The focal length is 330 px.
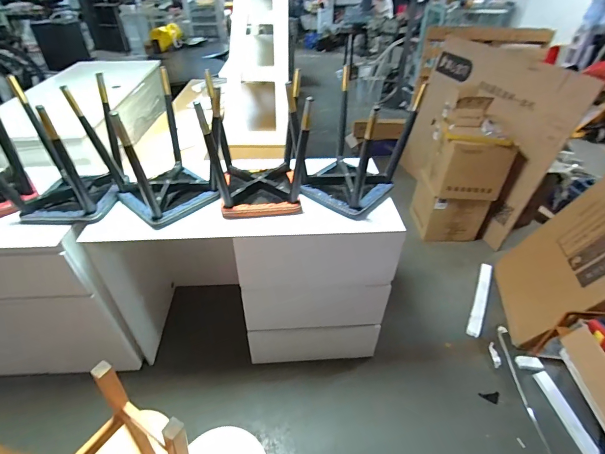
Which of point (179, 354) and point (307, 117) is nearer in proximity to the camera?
point (307, 117)

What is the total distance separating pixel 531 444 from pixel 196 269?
6.037 feet

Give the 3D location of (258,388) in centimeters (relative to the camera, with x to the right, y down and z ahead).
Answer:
(-20.1, 73.9, 151.7)

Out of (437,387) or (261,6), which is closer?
(437,387)

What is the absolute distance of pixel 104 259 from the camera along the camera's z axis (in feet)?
4.09

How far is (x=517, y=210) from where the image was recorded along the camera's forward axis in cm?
222.4

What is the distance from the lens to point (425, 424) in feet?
4.83

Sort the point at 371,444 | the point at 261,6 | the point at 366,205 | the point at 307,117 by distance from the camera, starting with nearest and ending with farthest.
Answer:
the point at 307,117 → the point at 366,205 → the point at 371,444 → the point at 261,6

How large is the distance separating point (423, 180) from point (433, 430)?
159.2cm

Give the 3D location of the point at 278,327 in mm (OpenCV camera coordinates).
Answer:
(-113, 470, 1542)

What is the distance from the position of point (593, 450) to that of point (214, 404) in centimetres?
158.5

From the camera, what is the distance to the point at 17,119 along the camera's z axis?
1.20m

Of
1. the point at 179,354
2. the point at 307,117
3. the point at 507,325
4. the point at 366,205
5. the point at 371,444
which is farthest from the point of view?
the point at 507,325

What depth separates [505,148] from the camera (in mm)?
2017

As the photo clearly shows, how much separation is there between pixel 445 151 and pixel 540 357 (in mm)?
1231

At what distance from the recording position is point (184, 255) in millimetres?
1987

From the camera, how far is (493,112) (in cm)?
228.9

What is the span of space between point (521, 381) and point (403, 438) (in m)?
0.66

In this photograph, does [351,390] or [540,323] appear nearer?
[351,390]

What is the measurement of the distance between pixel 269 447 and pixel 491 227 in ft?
6.39

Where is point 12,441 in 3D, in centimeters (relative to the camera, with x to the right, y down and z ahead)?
(-140.8, 104.3, 160.9)

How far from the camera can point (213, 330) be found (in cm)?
173.4

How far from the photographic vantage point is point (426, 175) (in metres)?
2.38
